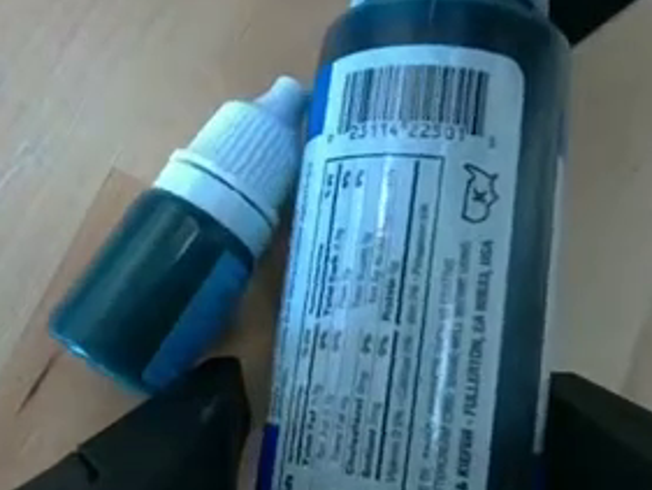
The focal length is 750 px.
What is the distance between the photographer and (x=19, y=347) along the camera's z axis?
0.103 metres

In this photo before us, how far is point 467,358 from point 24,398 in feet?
0.202

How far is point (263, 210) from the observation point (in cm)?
9.7

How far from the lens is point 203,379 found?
9.4 cm

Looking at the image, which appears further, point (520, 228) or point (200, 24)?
point (200, 24)

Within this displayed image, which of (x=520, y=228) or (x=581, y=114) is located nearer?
(x=520, y=228)

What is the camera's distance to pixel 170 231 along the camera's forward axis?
0.093 m

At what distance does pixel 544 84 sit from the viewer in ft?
0.286

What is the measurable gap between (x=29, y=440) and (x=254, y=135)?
0.051 meters

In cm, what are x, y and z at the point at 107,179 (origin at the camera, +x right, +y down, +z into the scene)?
(-3.2, -0.9, 10.9)

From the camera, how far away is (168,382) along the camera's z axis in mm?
93

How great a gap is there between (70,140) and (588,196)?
0.081 metres

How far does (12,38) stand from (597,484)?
0.325 ft

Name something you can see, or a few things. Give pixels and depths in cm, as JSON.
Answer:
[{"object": "small teal dropper bottle", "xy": [175, 245], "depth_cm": 9.2}]

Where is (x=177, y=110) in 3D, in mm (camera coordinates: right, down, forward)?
(-22, -20, 113)

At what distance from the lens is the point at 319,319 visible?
83 millimetres

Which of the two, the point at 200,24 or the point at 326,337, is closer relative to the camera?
the point at 326,337

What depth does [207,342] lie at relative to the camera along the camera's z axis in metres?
0.096
